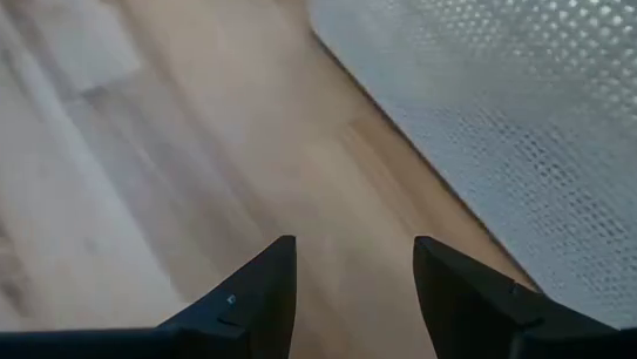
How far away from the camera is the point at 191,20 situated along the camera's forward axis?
22.7 centimetres

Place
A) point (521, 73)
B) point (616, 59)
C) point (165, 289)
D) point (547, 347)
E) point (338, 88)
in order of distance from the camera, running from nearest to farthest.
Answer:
1. point (547, 347)
2. point (616, 59)
3. point (521, 73)
4. point (165, 289)
5. point (338, 88)

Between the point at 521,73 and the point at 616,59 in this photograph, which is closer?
the point at 616,59

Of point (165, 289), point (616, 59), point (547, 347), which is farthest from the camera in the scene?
point (165, 289)

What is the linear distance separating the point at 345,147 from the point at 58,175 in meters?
0.141

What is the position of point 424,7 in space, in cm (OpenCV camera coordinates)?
(4.0, -6.5, 14.4)

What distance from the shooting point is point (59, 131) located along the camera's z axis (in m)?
0.188

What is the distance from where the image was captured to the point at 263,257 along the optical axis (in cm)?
8.9

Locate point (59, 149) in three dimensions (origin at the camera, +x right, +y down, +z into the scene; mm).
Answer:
(-125, -14, 185)

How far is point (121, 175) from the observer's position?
0.604 feet

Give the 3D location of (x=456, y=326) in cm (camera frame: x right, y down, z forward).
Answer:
(2.9, 3.1, 7.8)

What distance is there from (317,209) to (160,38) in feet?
0.439

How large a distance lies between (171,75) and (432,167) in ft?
0.498

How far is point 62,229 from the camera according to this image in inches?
6.72

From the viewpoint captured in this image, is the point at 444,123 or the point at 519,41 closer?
the point at 519,41

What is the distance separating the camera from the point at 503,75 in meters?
0.130

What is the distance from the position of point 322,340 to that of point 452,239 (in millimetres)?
84

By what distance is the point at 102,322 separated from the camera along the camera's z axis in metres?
0.158

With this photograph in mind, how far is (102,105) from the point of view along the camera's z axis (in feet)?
0.647

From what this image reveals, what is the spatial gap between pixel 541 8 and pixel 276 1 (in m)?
0.174

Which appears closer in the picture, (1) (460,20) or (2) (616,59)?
(2) (616,59)

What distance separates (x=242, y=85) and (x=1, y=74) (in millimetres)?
120

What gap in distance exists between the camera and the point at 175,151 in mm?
193
